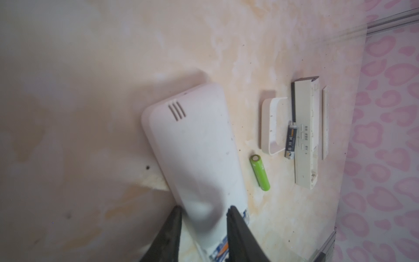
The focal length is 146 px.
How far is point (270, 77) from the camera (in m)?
0.16
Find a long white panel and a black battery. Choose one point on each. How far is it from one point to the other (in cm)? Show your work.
Long white panel: at (306, 136), depth ≈ 19.6 cm
Black battery: at (290, 140), depth ≈ 19.4 cm
Offset in the image plane ≈ 2.2 cm
Depth offset = 19.6 - 19.4 = 0.2 cm
Distance = √(offset in the image plane² + depth offset²) = √(2.2² + 0.2²) = 2.2 cm
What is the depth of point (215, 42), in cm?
10.6
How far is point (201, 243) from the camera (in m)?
0.10
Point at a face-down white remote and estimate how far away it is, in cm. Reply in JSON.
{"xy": [192, 140], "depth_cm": 7.9}
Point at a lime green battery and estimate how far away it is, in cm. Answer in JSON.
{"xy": [260, 172], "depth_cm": 14.8}
